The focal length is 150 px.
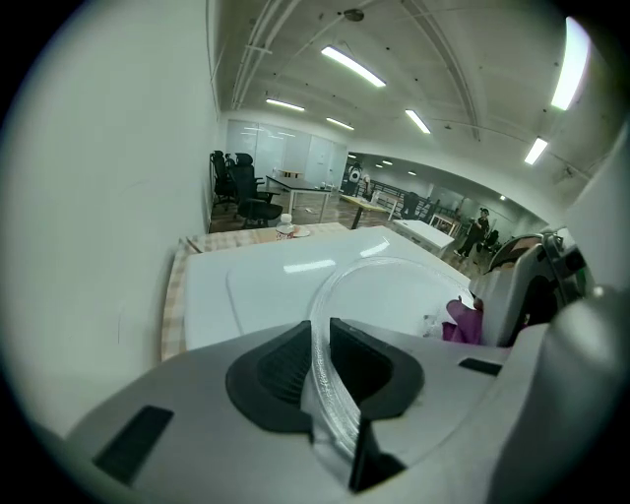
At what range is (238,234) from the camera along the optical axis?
2.258 ft

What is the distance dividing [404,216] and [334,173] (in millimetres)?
3106

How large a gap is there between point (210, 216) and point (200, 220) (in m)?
0.93

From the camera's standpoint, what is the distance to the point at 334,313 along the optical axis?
0.518ft

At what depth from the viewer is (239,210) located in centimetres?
171.5

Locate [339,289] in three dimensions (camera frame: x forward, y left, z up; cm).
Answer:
(18.8, -2.8, -5.3)

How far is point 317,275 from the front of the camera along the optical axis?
204mm

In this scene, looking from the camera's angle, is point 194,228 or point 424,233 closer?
point 194,228

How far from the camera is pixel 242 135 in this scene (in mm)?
3602

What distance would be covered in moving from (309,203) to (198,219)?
311.2 centimetres

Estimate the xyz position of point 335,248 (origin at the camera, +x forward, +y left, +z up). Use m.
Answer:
(0.270, -0.032, 0.000)

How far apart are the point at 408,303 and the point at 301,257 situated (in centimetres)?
17.0

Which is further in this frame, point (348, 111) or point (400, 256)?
point (348, 111)

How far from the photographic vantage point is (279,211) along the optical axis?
6.618 feet

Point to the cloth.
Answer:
(460, 324)

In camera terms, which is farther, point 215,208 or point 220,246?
point 215,208

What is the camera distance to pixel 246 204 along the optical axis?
5.474ft

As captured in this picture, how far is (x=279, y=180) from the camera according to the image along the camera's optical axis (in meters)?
2.37
